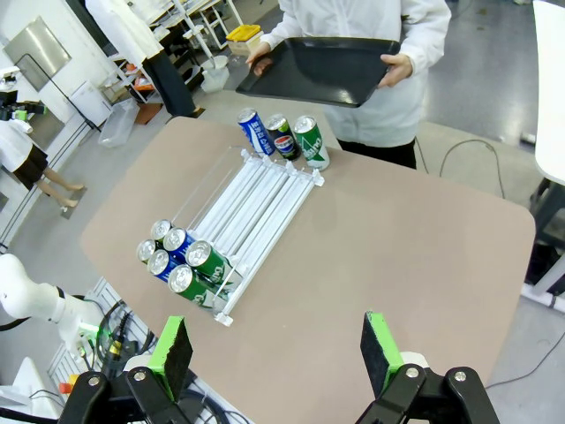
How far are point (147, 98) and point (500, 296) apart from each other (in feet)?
12.113

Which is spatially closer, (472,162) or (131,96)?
(472,162)

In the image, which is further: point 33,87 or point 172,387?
point 33,87

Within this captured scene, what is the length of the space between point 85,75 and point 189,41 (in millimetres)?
1667

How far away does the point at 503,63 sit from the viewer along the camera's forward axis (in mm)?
1874

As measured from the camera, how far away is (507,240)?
497 mm

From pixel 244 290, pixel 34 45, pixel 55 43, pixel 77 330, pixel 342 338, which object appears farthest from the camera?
pixel 55 43

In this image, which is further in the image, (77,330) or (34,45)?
(34,45)

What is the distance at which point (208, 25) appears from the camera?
293.1 centimetres

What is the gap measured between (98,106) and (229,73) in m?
1.764

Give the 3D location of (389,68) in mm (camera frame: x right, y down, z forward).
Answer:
(227, -322, 609)

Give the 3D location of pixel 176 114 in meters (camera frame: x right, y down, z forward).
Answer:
(-0.927, -0.912, 2.588)

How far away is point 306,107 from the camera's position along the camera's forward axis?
2.254 meters

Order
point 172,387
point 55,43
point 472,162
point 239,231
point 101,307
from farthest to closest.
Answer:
point 55,43 → point 472,162 → point 101,307 → point 239,231 → point 172,387

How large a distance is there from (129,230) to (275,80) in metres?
0.590

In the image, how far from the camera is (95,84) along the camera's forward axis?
3579 mm

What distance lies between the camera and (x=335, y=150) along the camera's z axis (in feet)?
2.464

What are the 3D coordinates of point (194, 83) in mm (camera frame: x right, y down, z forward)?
(-902, -1389, 3004)

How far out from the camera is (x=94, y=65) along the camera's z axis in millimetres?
3455

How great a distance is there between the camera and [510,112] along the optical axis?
1.642 metres

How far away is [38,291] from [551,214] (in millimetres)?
1840

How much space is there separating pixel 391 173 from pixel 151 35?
7.410 ft

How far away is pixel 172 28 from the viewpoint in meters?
2.757
